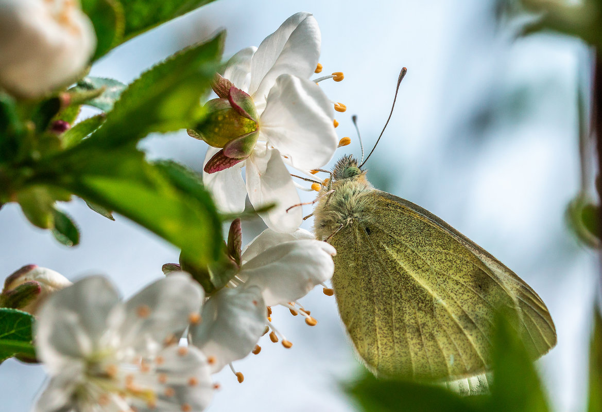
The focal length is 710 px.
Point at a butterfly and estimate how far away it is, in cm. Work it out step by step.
Pixel: (418, 283)
Endpoints: (317, 198), (536, 357)
Size in pixels = √((536 − 317)² + (357 − 198)²) = 271 px
Actual size ≈ 2.8 cm
Distance from the camera = focal length × actual size / size in pixels = 710 × 2.8 / 271 = 7.3 cm
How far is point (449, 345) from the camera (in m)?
0.072
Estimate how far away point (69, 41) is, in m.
0.029
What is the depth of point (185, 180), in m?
0.031
